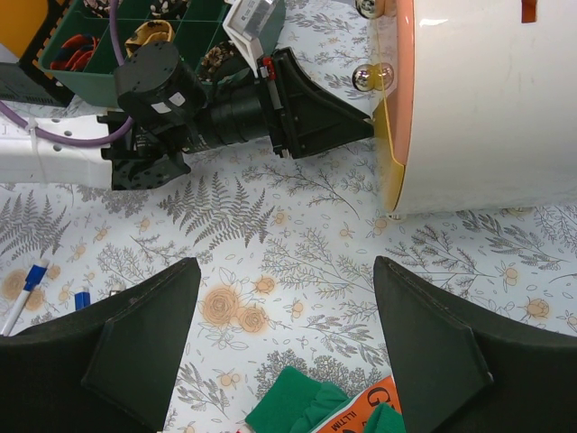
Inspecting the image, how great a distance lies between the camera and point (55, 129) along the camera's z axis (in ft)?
1.114

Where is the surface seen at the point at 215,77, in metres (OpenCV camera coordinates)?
(-0.095, -0.186, 0.458)

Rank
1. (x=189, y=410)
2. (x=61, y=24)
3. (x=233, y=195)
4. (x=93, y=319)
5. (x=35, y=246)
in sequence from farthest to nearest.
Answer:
(x=61, y=24) → (x=35, y=246) → (x=233, y=195) → (x=189, y=410) → (x=93, y=319)

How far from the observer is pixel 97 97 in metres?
0.518

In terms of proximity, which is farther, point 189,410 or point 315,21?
point 315,21

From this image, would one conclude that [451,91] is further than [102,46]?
No

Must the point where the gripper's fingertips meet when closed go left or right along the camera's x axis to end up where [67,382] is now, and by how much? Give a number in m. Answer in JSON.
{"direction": "left", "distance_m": 0.038}

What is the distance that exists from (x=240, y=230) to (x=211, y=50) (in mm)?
237

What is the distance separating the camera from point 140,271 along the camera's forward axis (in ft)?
1.423

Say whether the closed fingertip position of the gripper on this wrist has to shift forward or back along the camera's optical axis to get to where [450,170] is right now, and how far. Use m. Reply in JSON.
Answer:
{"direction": "forward", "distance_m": 0.075}

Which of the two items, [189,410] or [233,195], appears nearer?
[189,410]

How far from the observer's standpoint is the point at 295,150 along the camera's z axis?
0.358 m

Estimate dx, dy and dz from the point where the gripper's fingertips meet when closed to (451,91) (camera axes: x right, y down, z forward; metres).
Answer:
(0.089, -0.089, 0.041)

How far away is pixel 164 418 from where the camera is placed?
11.1 centimetres

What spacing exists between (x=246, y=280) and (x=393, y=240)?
17.0 cm

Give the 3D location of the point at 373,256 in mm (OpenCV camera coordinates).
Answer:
(93, 39, 387)

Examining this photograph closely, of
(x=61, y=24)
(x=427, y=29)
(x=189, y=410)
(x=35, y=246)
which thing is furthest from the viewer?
(x=61, y=24)

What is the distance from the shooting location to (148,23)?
47.3 cm

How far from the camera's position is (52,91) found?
0.539m

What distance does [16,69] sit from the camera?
491mm

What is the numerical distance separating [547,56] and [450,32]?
1.93 inches

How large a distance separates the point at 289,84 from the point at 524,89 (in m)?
0.202

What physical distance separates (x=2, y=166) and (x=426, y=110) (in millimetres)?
367

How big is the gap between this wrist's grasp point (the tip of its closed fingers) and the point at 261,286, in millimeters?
257

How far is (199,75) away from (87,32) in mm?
241

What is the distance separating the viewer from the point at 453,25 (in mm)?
180

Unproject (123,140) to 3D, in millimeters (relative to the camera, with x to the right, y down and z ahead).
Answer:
(-172, -83, 364)
